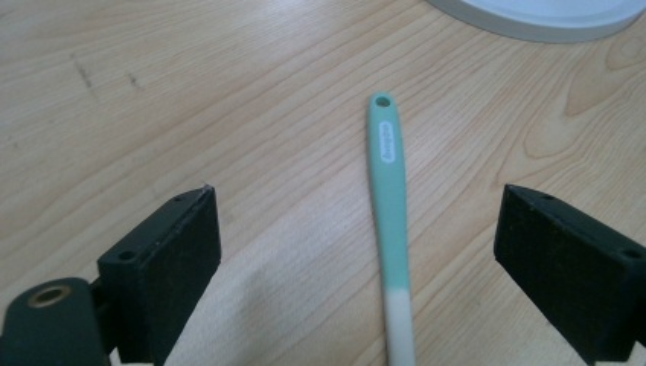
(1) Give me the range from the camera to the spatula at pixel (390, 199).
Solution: 0.155 m.
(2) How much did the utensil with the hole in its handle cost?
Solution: Can't tell from the photo.
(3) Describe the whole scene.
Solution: A long, slender utensil with a green handle that turns whitish lower down lies on a light wood-grain surface. Black gripper fingers come in from the left and right sides, and part of a white rounded object shows at the top right.
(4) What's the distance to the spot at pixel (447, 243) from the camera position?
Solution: 0.154 m.
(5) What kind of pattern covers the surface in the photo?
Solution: It has a light wood grain pattern with wavy lines.
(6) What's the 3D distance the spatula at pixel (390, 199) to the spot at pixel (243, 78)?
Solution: 0.110 m.
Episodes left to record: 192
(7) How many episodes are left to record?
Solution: There are 192 episodes left to record.
